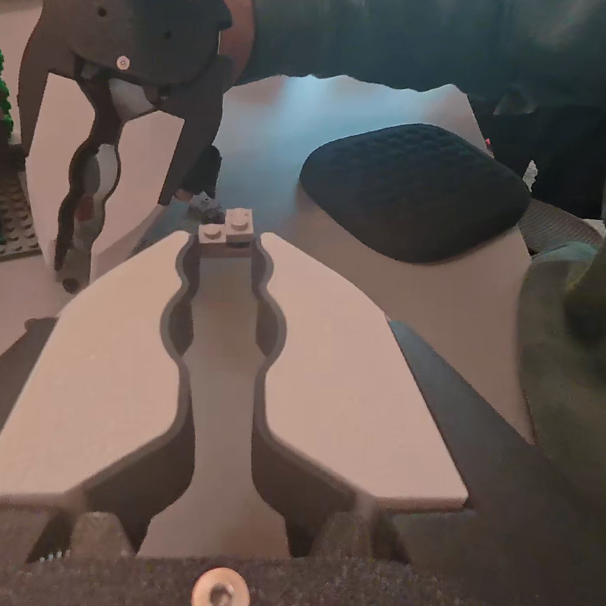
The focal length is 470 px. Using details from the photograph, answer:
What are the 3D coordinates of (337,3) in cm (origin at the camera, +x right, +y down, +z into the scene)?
(1.8, -18.1, 28.1)

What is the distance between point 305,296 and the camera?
4.02 inches

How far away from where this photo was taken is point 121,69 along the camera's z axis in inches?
7.64

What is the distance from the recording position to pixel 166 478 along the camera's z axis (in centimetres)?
7.0

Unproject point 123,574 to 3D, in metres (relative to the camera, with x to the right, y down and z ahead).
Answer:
(-0.020, 0.029, 0.050)

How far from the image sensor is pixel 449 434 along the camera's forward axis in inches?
3.06

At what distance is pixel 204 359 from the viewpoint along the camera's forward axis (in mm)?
226

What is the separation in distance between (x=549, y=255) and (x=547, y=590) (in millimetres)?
323

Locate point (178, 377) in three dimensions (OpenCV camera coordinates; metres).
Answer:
(-0.022, 0.012, 0.079)

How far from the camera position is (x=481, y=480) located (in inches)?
2.84

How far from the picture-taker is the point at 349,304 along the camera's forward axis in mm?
101

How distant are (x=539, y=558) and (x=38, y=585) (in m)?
0.06

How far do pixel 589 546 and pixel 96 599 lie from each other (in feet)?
0.19

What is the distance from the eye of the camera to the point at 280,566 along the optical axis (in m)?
0.05

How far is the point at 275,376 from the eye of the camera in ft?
0.27
